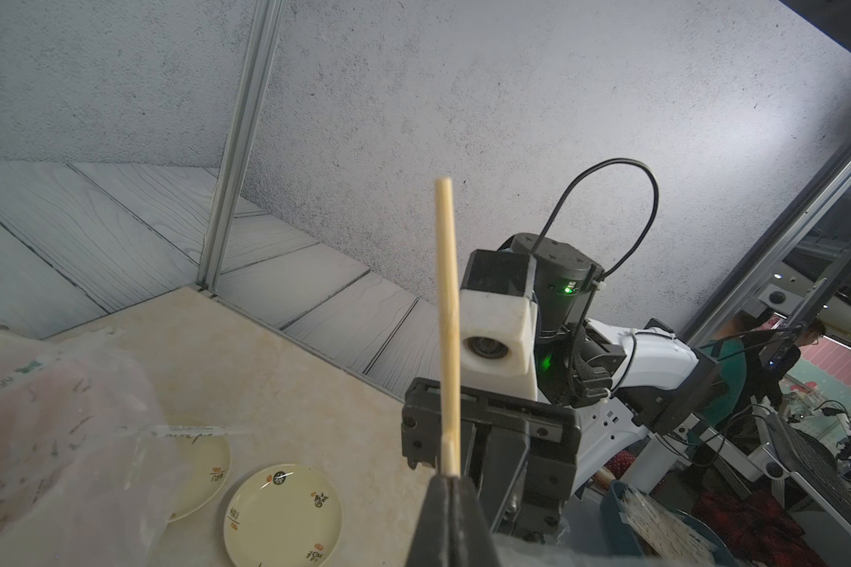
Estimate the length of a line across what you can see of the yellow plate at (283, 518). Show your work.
Actual size ≈ 15.1 cm
Opposite edges: (224, 519), (342, 519)
Apparent size = 342 - 224 = 118 px
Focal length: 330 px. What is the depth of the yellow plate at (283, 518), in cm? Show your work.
Depth = focal length * actual size / apparent size = 330 * 15.1 / 118 = 42.2 cm
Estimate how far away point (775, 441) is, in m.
0.51
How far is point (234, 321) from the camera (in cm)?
70.9
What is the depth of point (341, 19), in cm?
58.6
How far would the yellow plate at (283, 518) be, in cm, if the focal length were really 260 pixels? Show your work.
Depth = focal length * actual size / apparent size = 260 * 15.1 / 118 = 33.3 cm
